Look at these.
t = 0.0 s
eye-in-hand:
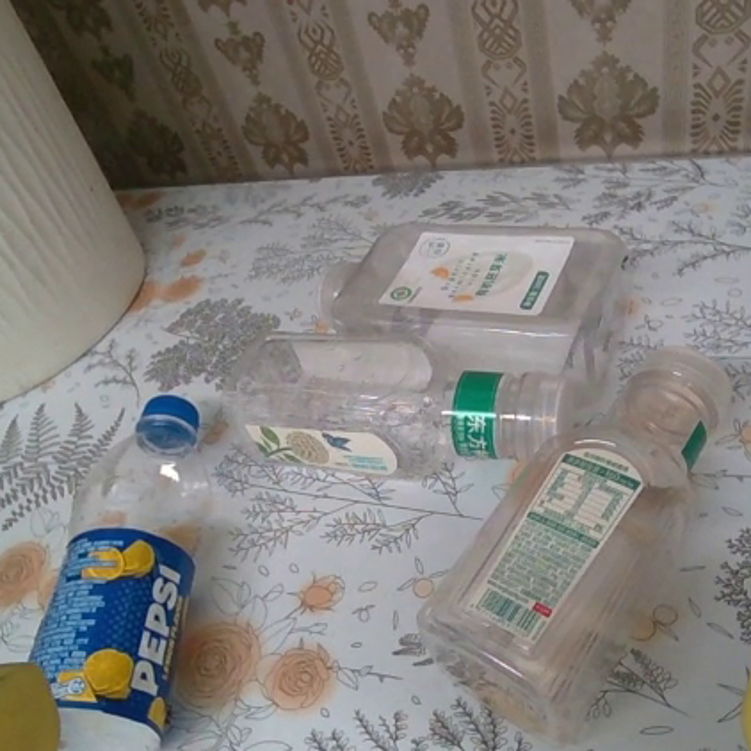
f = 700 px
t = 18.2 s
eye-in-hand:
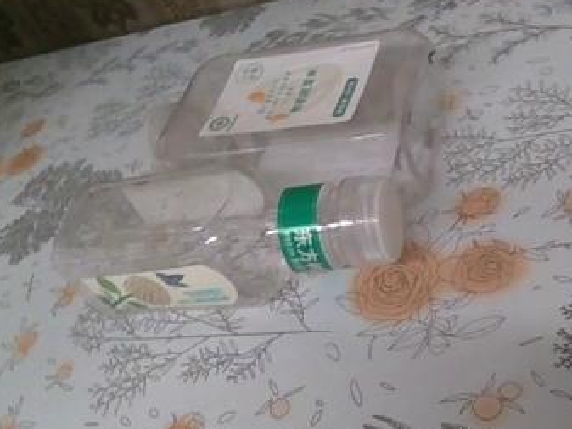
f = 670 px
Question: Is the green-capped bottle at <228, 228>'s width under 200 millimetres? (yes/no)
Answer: Yes

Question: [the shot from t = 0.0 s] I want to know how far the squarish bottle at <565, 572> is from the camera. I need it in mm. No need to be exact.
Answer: Somewhere near 226 millimetres.

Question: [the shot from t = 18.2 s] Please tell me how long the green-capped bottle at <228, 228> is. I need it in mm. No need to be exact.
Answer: It's about 166 millimetres long.

